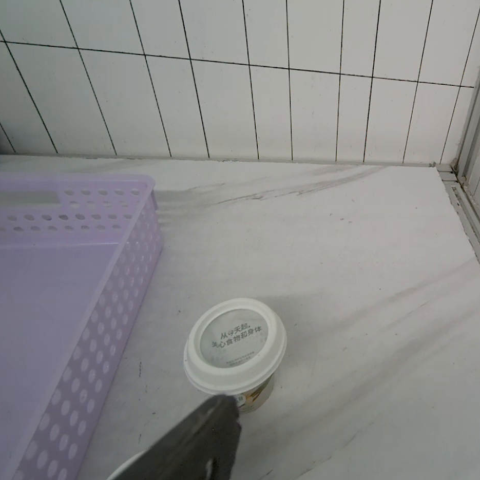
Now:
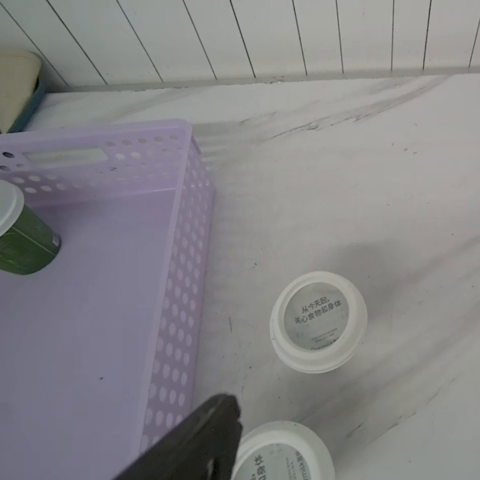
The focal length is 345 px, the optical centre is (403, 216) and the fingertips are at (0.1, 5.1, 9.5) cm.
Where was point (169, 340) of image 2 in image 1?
[78, 375]
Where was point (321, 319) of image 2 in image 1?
[239, 344]
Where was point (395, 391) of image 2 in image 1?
[310, 435]
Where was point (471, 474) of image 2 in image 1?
out of view
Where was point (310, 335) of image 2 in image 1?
[225, 359]
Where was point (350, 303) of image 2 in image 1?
[270, 328]
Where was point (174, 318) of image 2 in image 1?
[89, 354]
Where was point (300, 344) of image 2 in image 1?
[214, 365]
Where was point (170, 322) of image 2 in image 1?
[84, 357]
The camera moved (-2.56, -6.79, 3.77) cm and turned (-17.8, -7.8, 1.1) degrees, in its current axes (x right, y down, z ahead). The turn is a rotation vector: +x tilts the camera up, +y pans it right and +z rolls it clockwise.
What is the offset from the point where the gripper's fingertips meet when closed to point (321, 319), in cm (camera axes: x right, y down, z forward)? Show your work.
Same point in image 1: (239, 344)
Lens distortion: small
Corrected for the turn = (239, 344) rotated by (17.8, 7.8, -1.1) degrees = (303, 230)
Parallax in y = 230 − 319 = -89 px
Pixels from centre = 230 − 216 = 14 px
Depth = (focal length × move down − pixels from centre × move ahead) / parallax = (345 × (-6.79) − 14 × 3.77) / (-89) = (-2342.55 − 52.78) / (-89) = -2395.33 / (-89) = 26.9 cm
Right of the camera ≈ -6.4 cm
Down from the camera ≈ 7.5 cm
From the fingertips = (right, down, depth) − fingertips = (-6.4, 7.5, 26.9) − (0.1, 5.1, 9.5) = (-6.5, 2.4, 17.4) cm
Is that point where the fingertips would close? no
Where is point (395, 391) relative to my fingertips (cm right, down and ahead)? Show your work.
Same point in image 1: (310, 435)
Lens distortion: small
Corrected for the turn = (310, 435) rotated by (17.8, 7.8, -1.1) degrees = (370, 304)
Parallax in y = 304 − 391 = -87 px
Pixels from centre = 304 − 216 = 88 px
Depth = (focal length × move down − pixels from centre × move ahead) / parallax = (345 × (-6.79) − 88 × 3.77) / (-87) = (-2342.55 − 331.76) / (-87) = -2674.31 / (-87) = 30.7 cm
Right of the camera ≈ -0.8 cm
Down from the camera ≈ 14.5 cm
From the fingertips = (right, down, depth) − fingertips = (-0.8, 14.5, 30.7) − (0.1, 5.1, 9.5) = (-0.9, 9.4, 21.2) cm
Is that point where the fingertips would close? no
